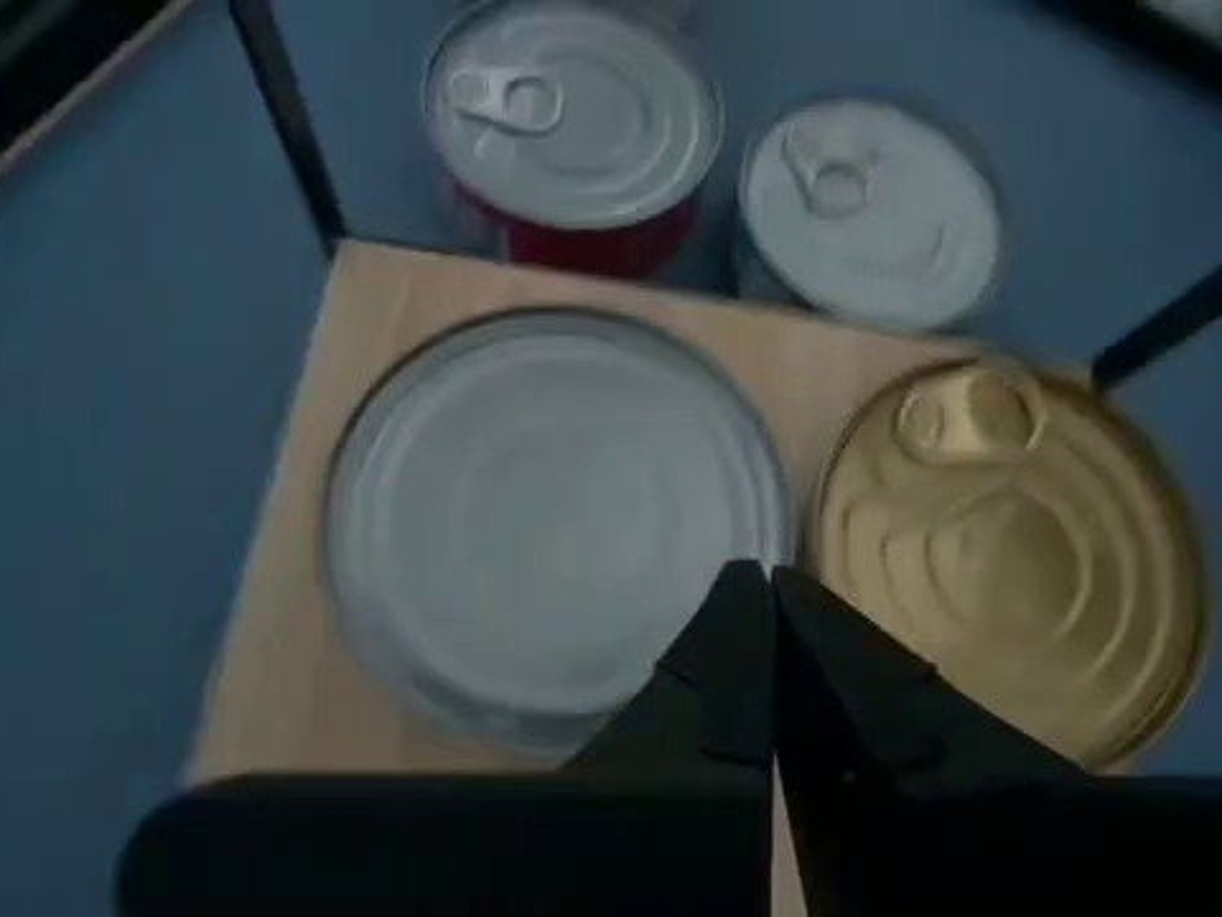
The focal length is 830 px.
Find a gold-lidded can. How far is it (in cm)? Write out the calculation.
Position in the image: (999, 520)
Endpoints: (862, 410), (1197, 676)
Span in the image = √((1197 - 862)² + (676 - 410)²) = 428 px
True span ≈ 9.2 cm
Depth = focal length · true span / span in the image = 830 · 9.2 / 428 = 17.8 cm
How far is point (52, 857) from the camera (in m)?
0.187
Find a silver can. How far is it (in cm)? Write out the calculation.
Position in the image: (869, 205)
Endpoints: (742, 186), (1004, 239)
Span in the image = √((1004 - 742)² + (239 - 186)²) = 267 px
True span ≈ 8.2 cm
Depth = focal length · true span / span in the image = 830 · 8.2 / 267 = 25.5 cm
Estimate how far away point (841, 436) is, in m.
0.191
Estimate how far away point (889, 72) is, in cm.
31.4
